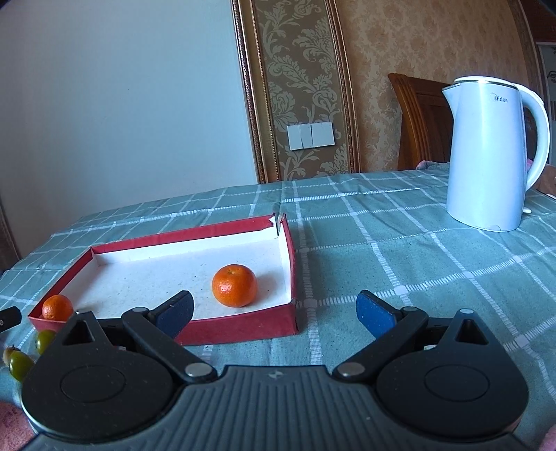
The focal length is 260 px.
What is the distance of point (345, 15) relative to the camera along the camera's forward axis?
785 mm

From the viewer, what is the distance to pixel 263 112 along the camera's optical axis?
82.3 centimetres

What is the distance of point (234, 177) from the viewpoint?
3.054 feet

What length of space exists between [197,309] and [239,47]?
0.85 metres

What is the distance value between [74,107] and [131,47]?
1.071 feet

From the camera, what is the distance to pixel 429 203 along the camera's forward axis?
423 mm

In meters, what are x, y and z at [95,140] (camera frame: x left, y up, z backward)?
(0.694, 0.352, -0.781)

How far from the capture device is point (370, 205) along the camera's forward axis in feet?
1.47

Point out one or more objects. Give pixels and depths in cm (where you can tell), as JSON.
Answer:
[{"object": "white kettle", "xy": [493, 153]}, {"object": "red box", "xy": [240, 326], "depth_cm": 19.4}, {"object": "checked tablecloth", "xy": [382, 243], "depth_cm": 31.7}]

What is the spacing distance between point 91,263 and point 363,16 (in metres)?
1.30

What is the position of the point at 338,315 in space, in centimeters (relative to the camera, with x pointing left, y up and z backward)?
(-5.6, -7.5, -22.0)

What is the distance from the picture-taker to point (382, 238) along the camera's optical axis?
0.34 m

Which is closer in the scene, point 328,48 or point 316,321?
point 316,321

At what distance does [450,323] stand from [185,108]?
95.5cm

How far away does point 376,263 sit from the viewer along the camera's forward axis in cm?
28.4

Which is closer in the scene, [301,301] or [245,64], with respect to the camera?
[301,301]

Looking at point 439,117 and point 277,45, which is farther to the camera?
point 439,117

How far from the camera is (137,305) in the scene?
262 millimetres
